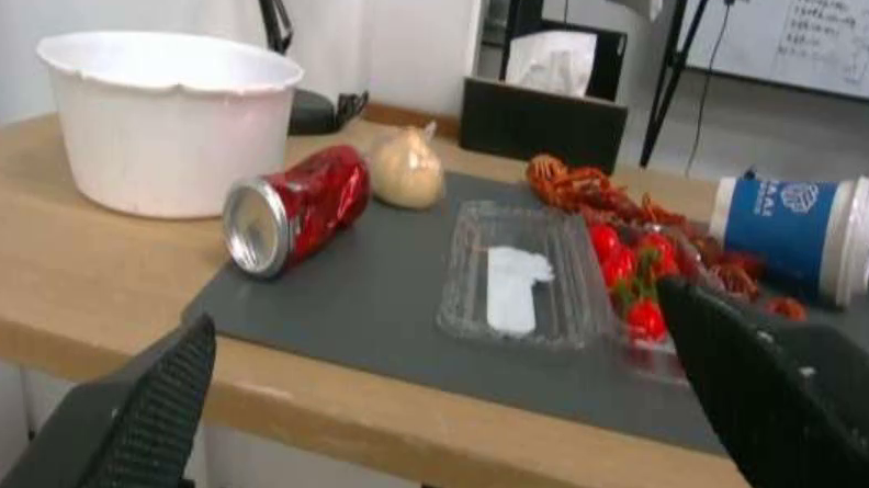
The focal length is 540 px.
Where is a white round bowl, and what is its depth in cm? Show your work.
Pixel: (170, 118)
Opposite edges: (61, 119), (287, 132)
Size in the image = √((287 - 61)² + (132 - 119)²) = 226 px
Real size ≈ 18.5 cm
Depth = focal length · real size / size in the image = 540 · 18.5 / 226 = 44.2 cm
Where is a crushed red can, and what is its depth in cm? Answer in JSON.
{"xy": [284, 214], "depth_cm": 37.0}
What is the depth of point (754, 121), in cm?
261.6
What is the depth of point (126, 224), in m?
0.442
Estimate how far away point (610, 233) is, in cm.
48.4
